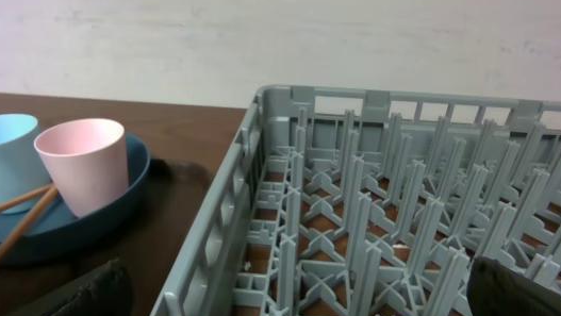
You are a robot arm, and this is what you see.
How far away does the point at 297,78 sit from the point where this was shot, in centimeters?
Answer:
56.9
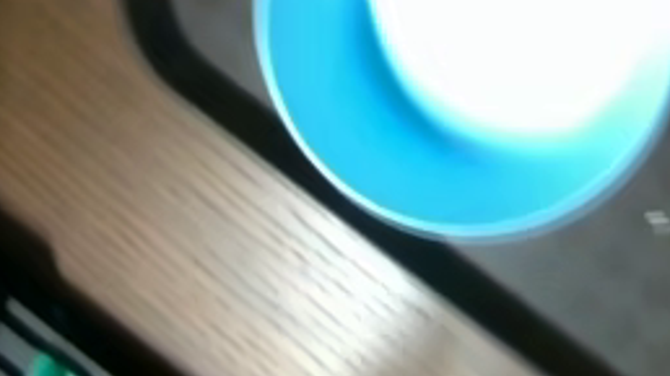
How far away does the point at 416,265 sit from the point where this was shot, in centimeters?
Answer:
29.4
